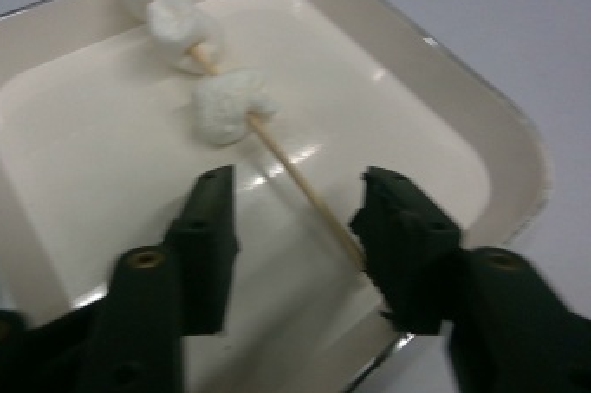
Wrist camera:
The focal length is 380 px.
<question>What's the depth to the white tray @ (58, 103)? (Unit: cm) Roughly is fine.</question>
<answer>It's roughly 13 cm from the lens.</answer>
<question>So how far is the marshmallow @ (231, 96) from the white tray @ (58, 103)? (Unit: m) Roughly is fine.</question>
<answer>The distance is about 0.06 m.</answer>
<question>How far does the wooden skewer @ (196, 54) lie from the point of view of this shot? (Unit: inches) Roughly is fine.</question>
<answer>Its depth is about 5 in.</answer>
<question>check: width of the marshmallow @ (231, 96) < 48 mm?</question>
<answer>yep</answer>
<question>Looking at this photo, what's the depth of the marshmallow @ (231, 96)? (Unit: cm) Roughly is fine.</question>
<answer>The camera is 12 cm from the marshmallow @ (231, 96).</answer>
